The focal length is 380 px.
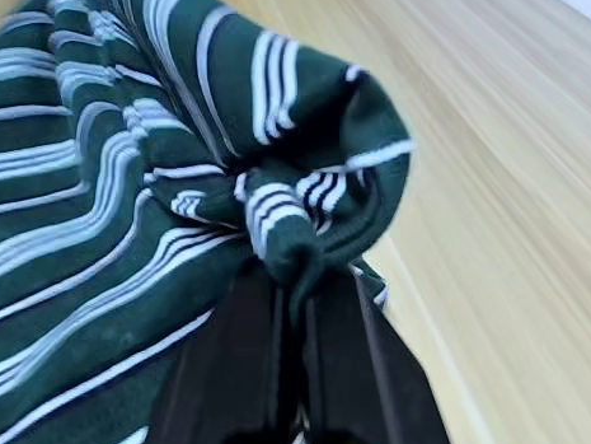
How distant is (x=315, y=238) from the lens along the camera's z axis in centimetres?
7.3

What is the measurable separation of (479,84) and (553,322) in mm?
257

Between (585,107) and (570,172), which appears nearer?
(570,172)

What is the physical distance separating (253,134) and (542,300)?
0.634ft

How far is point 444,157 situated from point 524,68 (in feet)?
0.815

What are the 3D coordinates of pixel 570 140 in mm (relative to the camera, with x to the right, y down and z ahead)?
(244, -72, 342)

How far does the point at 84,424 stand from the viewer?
110 millimetres

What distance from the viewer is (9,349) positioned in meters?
0.120

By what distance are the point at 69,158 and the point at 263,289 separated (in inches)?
5.27

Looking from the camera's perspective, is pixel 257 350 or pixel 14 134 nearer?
pixel 257 350

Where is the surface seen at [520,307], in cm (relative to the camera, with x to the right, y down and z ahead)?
(11.6, 4.4, 19.9)

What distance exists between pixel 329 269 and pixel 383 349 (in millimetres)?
17

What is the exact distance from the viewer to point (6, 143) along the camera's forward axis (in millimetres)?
162

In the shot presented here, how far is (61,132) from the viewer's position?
170 mm

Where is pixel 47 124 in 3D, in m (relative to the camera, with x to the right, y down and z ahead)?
(-0.109, -0.043, 0.171)

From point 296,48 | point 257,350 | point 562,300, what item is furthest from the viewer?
point 562,300

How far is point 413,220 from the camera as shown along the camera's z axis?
220 millimetres

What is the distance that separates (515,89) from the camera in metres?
0.386

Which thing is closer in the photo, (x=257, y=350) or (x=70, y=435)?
(x=257, y=350)

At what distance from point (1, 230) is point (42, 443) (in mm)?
78

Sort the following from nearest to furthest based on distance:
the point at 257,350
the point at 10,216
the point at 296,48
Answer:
the point at 257,350
the point at 296,48
the point at 10,216

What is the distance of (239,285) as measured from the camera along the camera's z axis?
74mm

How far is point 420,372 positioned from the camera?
0.062 metres
